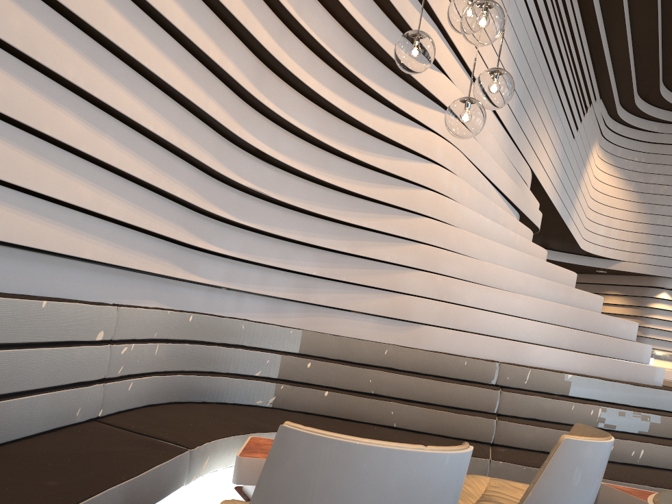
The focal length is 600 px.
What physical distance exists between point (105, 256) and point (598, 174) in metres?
10.0

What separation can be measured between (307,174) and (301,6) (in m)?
0.94

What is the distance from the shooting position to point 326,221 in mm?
3837

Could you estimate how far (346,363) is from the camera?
3.95 metres

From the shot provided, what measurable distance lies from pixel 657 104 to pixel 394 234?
29.2 feet

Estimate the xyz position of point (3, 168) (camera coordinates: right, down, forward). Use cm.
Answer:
(-100, -25, 184)

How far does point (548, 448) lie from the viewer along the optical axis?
3894 mm

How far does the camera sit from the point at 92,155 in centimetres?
218

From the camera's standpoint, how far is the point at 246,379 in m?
3.71

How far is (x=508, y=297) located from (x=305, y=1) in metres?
2.62

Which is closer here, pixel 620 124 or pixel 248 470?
pixel 248 470

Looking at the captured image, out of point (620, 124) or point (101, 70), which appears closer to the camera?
point (101, 70)

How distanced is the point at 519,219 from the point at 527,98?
3.99 ft

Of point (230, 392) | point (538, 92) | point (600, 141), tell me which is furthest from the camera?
point (600, 141)

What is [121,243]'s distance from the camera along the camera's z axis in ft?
8.54

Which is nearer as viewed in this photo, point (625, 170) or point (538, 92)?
point (538, 92)

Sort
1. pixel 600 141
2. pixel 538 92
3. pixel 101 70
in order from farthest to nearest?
pixel 600 141
pixel 538 92
pixel 101 70

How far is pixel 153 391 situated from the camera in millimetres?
3164

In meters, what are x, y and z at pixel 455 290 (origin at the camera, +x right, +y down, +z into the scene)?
(0.84, 0.28, 4.27)

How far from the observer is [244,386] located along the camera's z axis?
3.69m

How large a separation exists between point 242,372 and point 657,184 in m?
9.83

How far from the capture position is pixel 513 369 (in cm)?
426

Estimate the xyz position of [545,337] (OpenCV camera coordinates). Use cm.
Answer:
(163, 66, 468)
